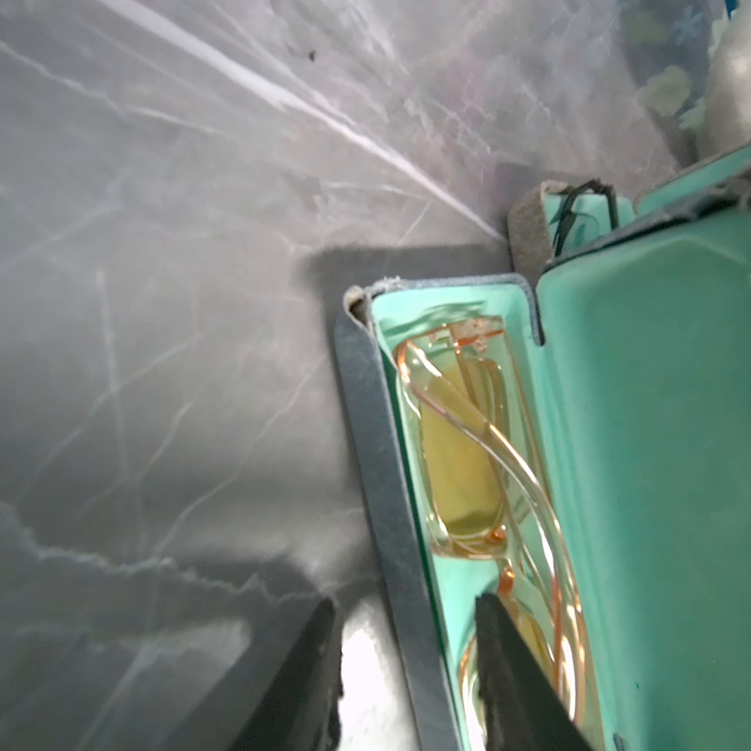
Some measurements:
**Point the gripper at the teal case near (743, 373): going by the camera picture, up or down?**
up

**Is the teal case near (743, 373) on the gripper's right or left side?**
right

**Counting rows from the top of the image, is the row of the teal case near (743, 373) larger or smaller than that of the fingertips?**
smaller

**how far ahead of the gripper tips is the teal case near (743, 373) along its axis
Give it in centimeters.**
0.9

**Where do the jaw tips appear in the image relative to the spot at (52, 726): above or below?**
above

